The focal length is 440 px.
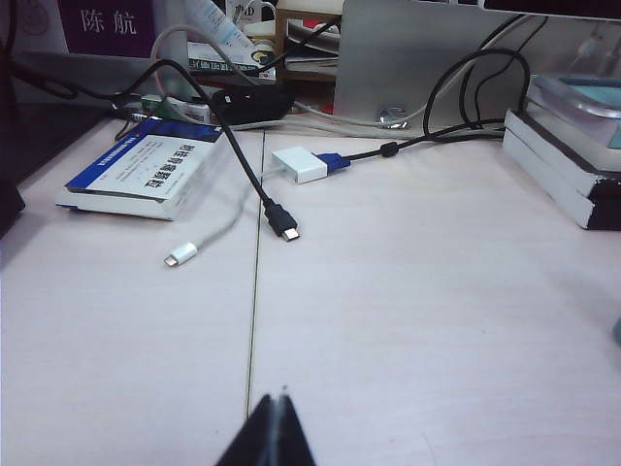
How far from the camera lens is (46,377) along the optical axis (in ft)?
0.855

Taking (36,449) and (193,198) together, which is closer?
(36,449)

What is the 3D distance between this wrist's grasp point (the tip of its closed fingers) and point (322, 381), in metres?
0.183

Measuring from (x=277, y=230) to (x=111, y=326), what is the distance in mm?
154

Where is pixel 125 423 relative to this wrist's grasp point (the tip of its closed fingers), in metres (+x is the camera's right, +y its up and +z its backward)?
(-0.095, -0.064, -0.144)

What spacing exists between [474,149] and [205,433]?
0.505 meters

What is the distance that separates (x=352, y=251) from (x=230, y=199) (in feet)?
0.469

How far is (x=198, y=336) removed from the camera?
0.294m

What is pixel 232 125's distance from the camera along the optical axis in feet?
1.953

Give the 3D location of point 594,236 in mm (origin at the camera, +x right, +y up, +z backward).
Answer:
(269, -2, -432)

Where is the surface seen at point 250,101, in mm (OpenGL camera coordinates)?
(-92, 180, -599)

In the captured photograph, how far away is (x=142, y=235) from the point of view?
0.384 m

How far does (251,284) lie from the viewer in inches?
13.39

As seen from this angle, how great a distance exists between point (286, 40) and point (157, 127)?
0.247 m

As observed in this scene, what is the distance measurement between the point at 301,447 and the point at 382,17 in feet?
1.727

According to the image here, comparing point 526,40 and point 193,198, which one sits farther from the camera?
point 526,40

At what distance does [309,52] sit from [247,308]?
469mm

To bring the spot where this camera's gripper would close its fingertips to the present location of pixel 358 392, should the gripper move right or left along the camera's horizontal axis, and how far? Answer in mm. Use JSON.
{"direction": "right", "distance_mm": 33}

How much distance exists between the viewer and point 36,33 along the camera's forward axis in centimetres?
53.7

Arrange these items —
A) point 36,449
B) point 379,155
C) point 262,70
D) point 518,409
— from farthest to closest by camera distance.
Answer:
point 262,70 > point 379,155 > point 518,409 > point 36,449

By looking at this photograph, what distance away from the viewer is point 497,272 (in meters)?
0.373

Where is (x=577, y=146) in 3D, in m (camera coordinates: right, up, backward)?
(0.278, 0.095, -0.475)

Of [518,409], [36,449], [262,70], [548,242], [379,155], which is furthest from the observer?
[262,70]

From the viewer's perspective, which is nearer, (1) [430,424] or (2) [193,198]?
(1) [430,424]

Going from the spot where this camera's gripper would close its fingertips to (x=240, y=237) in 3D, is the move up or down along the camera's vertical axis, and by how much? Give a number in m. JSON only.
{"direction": "up", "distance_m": 0.035}

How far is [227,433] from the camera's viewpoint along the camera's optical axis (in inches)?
9.40

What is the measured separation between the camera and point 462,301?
339 millimetres
